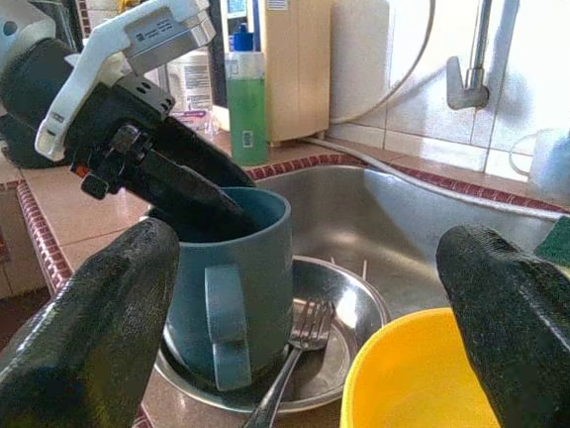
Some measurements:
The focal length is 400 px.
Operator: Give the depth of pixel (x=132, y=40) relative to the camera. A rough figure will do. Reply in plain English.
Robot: Its depth is about 17 cm.
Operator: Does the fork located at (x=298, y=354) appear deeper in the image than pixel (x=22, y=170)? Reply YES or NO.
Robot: NO
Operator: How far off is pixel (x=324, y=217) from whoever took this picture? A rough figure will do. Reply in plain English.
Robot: Maybe 69 cm.
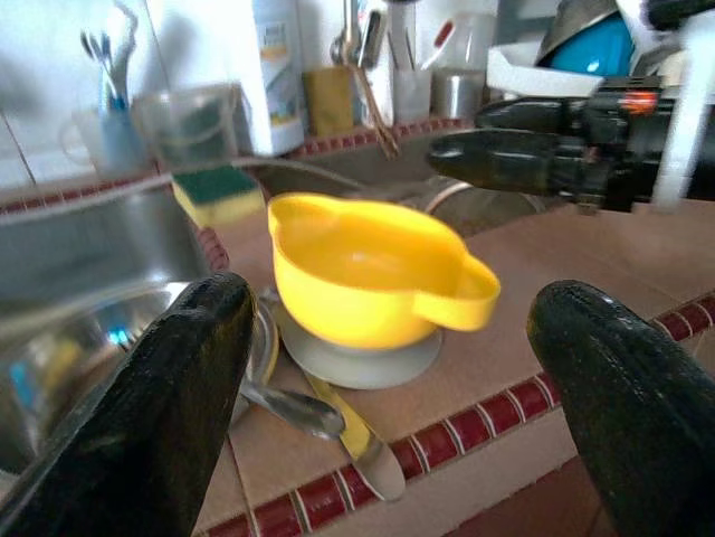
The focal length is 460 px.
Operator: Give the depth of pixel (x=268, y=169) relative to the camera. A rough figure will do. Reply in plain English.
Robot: Its depth is about 58 cm.
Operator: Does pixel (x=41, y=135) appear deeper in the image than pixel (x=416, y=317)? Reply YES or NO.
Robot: YES
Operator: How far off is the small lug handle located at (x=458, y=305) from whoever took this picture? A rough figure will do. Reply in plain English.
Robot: Maybe 21 cm.
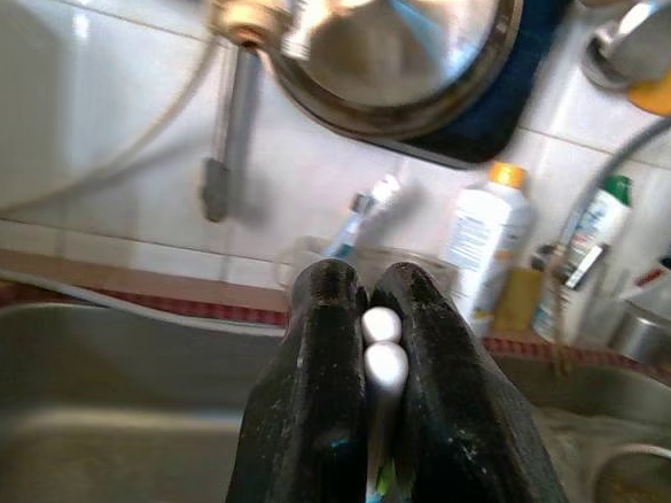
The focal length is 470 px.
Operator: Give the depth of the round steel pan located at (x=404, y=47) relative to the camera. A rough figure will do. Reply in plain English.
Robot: Its depth is about 45 cm.
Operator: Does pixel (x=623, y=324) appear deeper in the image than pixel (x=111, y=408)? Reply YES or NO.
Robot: YES
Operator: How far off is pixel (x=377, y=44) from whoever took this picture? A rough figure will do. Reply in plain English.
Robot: Maybe 45 cm.
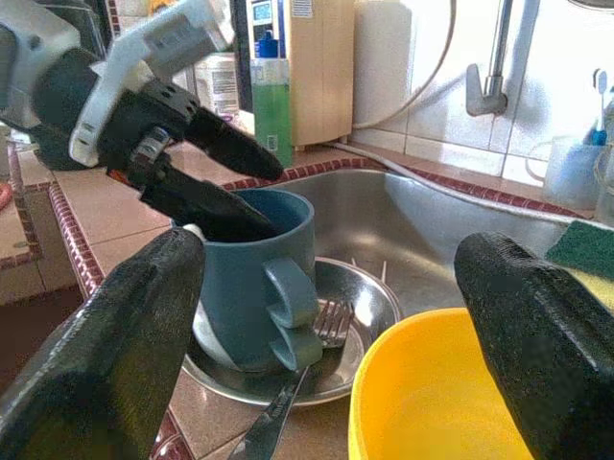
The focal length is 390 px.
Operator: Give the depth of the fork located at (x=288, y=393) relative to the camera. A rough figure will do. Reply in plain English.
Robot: Its depth is about 18 cm.
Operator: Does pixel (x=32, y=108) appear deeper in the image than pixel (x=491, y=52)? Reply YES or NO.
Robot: NO
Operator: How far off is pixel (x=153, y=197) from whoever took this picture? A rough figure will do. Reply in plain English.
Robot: Maybe 20 cm.
